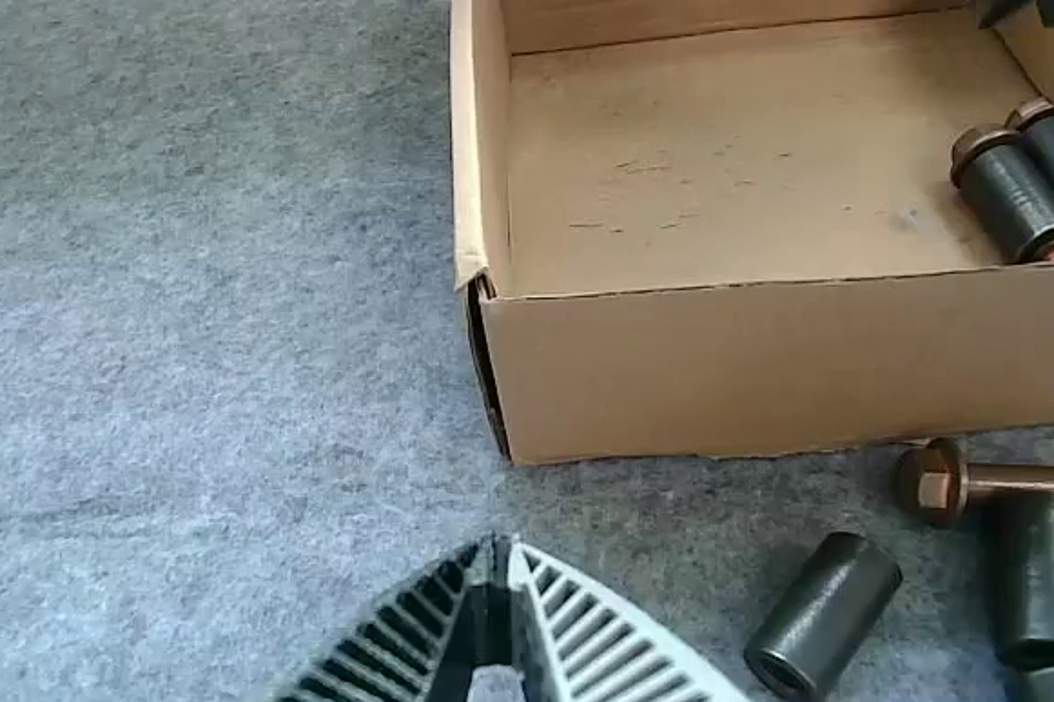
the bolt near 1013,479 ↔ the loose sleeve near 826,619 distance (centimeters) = 5.9
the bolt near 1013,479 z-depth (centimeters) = 18.6
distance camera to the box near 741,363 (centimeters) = 17.3
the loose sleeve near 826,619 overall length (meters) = 0.038
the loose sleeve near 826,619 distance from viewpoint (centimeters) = 16.7
